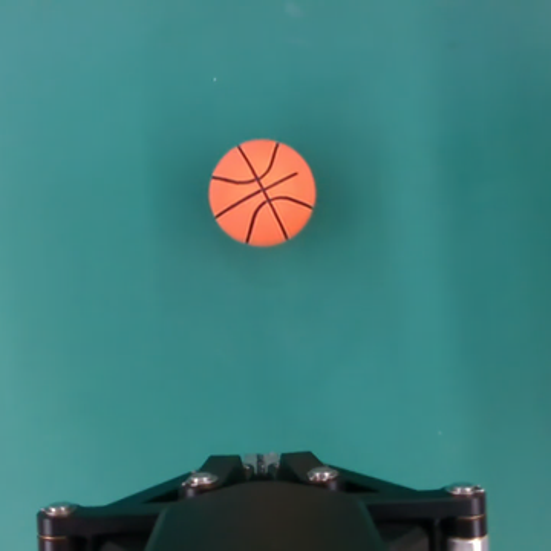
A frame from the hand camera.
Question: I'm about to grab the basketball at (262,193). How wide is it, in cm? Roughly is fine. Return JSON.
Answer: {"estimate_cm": 6}

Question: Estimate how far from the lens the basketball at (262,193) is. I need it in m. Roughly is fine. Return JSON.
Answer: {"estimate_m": 0.37}

